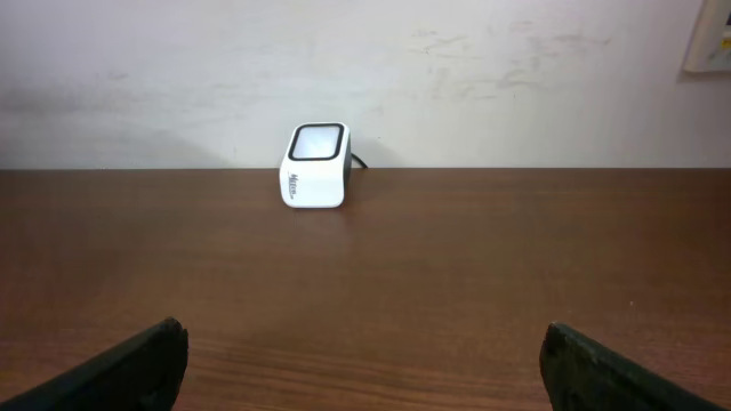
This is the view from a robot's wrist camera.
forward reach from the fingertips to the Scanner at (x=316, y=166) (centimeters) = 40.8
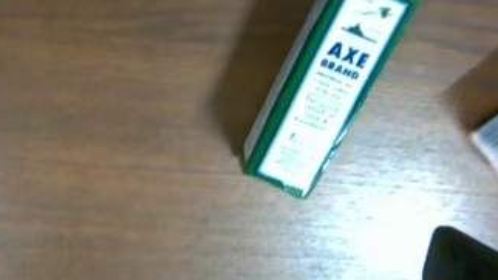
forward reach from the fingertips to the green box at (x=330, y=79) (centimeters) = 10.4
